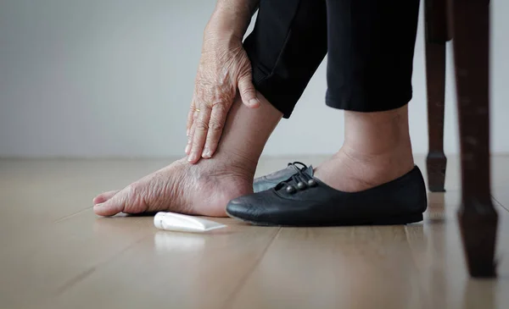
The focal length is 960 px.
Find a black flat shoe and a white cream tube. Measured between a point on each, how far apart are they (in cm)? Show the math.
Black flat shoe: at (333, 203), depth ≈ 116.0 cm
White cream tube: at (184, 223), depth ≈ 115.7 cm
Gap in the image plane ≈ 18.2 cm
Depth gap = 116.0 - 115.7 = 0.3 cm
Total distance = sqrt(gap in the image plane^2 + depth gap^2) = sqrt(18.2^2 + 0.3^2) = 18.2 cm
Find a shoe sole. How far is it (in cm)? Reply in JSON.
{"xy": [360, 223], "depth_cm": 117.1}
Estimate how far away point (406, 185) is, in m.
1.154
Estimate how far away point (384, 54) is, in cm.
106.7
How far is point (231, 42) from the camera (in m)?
1.299
